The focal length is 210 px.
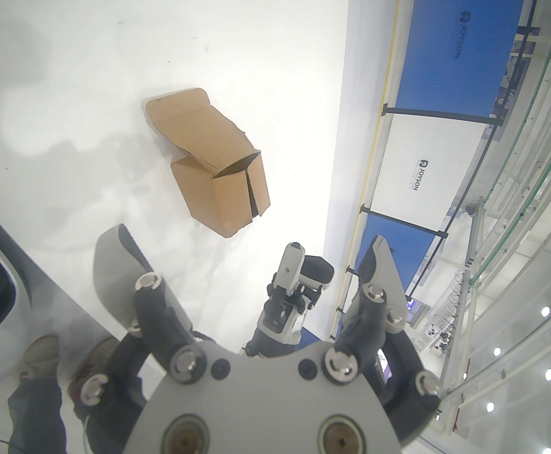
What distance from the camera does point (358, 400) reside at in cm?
5.3

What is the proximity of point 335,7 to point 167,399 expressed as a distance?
1.861 feet

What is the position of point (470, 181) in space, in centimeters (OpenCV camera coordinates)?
(236.6, -52.9, 226.4)

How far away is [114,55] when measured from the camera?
170 mm

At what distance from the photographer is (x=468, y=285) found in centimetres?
513.3

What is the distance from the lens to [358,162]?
2625 mm

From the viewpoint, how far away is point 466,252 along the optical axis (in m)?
5.08

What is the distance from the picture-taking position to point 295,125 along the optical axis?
15.67 inches

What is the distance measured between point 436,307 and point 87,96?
7.62m

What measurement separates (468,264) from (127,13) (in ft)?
24.52

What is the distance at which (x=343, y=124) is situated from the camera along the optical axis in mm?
1984

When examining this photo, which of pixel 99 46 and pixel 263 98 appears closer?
pixel 99 46

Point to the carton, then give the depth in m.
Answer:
[214, 172], 0.203 m

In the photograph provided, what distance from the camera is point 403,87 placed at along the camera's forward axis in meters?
2.31

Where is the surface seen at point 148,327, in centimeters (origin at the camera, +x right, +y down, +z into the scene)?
(-4.2, 3.6, 7.1)

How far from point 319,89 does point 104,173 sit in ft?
1.34

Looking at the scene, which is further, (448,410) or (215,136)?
(448,410)

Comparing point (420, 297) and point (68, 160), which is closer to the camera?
point (68, 160)
